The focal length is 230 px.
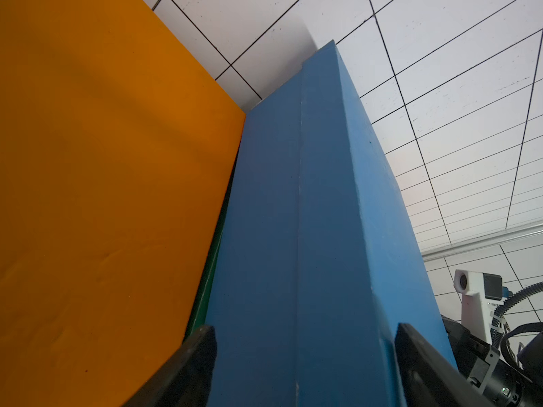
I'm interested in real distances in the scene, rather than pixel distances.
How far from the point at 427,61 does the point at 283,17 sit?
18.9 cm

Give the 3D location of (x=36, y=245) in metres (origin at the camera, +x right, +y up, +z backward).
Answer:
(-0.106, -0.018, -0.116)

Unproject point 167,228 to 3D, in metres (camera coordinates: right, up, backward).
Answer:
(-0.073, -0.017, -0.171)

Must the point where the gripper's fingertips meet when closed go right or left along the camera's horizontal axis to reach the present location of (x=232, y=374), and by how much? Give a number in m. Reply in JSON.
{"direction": "left", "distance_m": 0.030}

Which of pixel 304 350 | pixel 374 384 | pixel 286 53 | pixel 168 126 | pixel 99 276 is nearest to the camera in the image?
pixel 374 384

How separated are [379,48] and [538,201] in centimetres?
63.8

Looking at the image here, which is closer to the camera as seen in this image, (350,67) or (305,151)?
(305,151)

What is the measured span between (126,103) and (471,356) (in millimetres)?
419

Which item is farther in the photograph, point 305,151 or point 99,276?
point 305,151

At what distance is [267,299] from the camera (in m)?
0.133

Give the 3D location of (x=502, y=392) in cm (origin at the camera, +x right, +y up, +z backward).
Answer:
(27.2, -21.0, -24.0)

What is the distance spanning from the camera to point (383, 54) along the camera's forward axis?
27.0cm

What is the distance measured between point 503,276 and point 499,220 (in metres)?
0.178

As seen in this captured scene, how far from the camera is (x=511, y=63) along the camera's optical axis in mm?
269

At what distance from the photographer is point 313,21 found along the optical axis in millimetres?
247

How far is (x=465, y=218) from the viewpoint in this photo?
57.8cm

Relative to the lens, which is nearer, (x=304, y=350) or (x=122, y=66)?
(x=304, y=350)

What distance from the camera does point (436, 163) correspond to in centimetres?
41.7

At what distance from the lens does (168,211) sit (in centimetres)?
17.6

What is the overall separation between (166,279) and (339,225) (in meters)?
0.118

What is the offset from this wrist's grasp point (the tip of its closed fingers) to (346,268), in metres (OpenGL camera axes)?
(0.026, 0.021, -0.012)

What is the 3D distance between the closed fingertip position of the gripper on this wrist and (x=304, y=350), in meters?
0.015

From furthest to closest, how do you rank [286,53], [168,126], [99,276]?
[286,53]
[168,126]
[99,276]

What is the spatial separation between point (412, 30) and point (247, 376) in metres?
0.348

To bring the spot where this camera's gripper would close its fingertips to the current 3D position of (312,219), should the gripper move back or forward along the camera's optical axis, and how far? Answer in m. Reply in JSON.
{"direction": "forward", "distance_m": 0.041}

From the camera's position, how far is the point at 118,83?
0.176 meters

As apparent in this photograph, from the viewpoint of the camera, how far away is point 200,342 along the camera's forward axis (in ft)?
0.273
